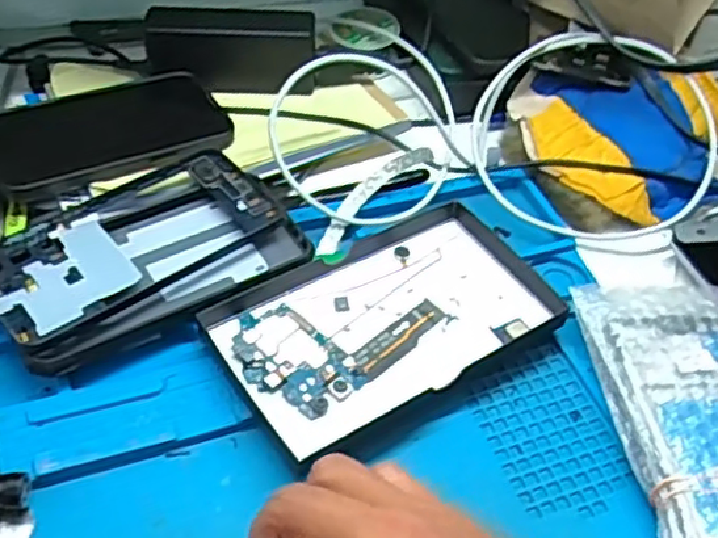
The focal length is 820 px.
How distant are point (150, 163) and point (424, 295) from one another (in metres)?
0.188

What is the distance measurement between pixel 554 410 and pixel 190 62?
0.338 metres

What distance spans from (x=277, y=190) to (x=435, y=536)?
0.272m

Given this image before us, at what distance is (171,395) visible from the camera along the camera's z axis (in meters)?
0.414

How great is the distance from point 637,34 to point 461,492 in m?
0.364

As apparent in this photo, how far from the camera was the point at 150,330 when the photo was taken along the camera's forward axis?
0.441 m

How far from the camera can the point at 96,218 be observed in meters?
0.476

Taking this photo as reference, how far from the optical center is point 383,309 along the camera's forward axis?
463 mm

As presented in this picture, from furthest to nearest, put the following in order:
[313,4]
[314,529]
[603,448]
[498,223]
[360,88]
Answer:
[313,4] > [360,88] > [498,223] > [603,448] > [314,529]

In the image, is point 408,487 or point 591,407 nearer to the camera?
point 408,487

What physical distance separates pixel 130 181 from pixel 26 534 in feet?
0.695

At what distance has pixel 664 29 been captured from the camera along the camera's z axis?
566 millimetres

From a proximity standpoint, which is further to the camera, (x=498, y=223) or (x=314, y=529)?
(x=498, y=223)

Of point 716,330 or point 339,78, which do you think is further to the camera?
point 339,78

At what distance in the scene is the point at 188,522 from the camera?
1.246ft

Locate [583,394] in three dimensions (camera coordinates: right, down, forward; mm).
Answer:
(122, 68, 446)

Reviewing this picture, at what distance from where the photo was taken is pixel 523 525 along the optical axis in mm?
390

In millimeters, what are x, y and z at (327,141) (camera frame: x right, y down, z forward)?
(-21, -85, 547)

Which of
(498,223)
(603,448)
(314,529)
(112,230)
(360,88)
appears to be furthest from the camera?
(360,88)

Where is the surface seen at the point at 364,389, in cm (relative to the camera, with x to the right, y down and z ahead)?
(0.3, 6.1, 42.1)

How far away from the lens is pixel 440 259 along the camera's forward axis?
494 mm

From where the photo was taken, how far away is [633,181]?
53.9 centimetres

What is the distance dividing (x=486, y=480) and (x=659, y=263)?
21.0 centimetres
